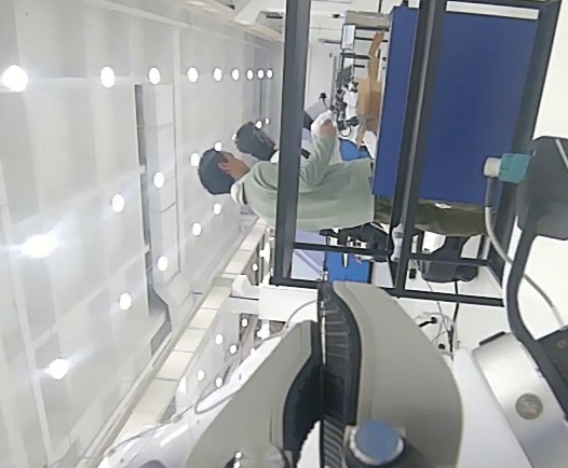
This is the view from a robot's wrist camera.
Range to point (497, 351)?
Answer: Approximately 244 mm.
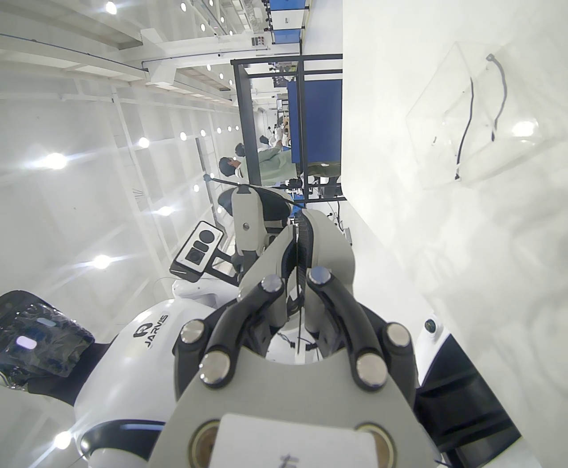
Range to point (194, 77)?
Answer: Approximately 5579 mm.
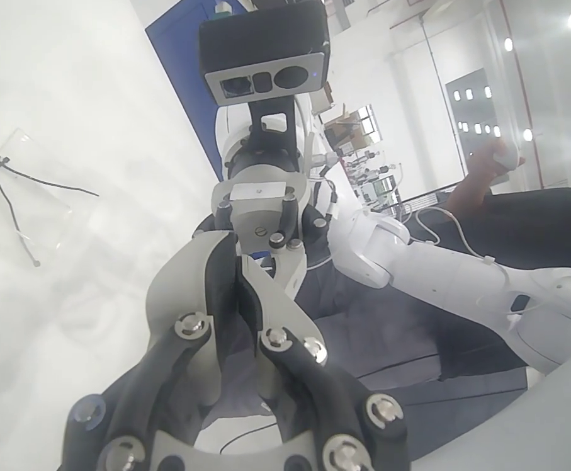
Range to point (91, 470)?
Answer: Approximately 52 mm.
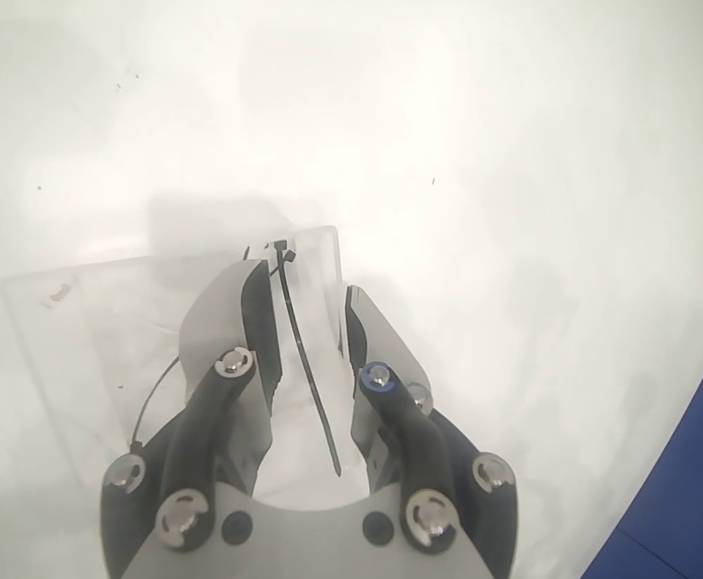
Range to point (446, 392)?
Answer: Approximately 201 mm.
